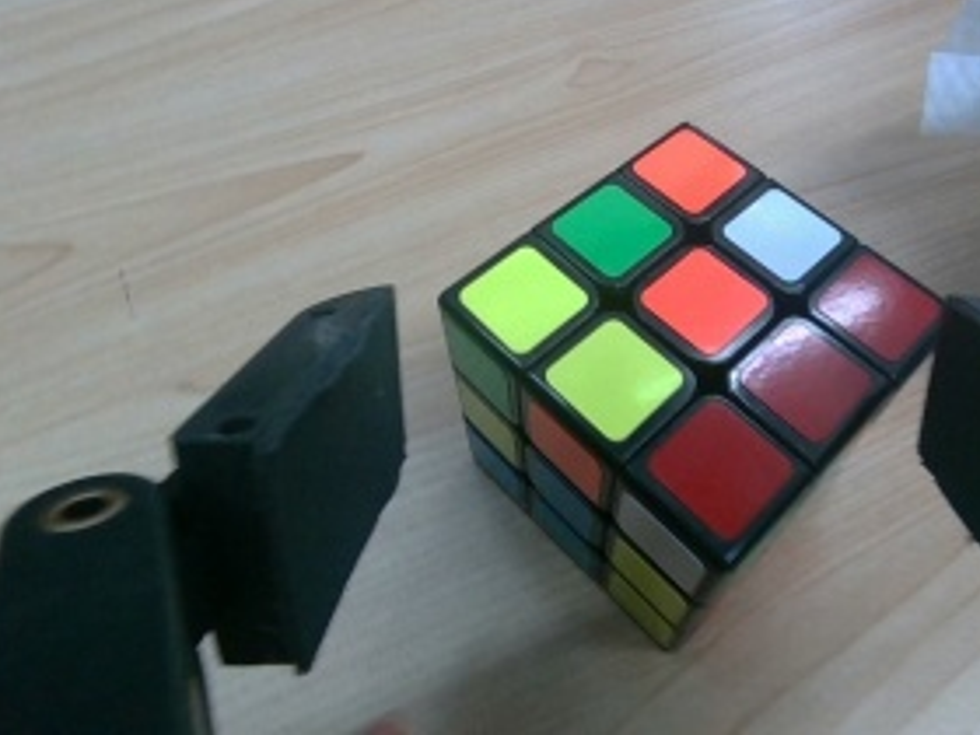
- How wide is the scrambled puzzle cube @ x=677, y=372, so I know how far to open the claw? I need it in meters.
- I'd say 0.053 m.
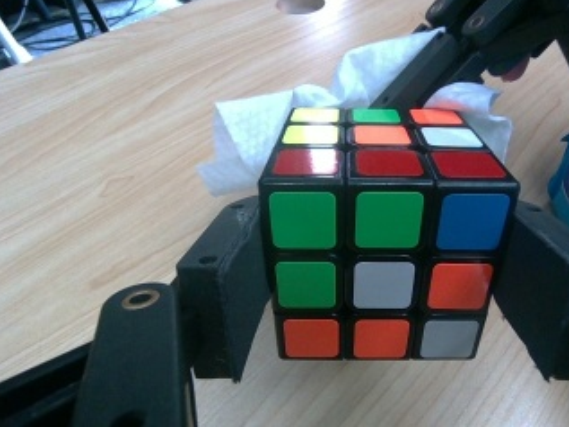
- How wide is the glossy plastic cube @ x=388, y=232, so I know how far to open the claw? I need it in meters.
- I'd say 0.052 m.
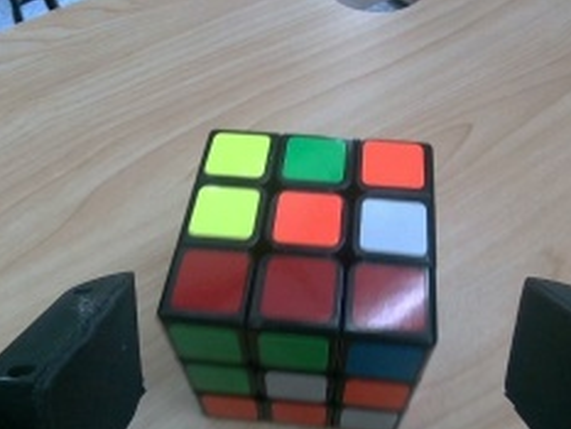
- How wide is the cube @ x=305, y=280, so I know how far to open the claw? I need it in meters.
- I'd say 0.054 m.
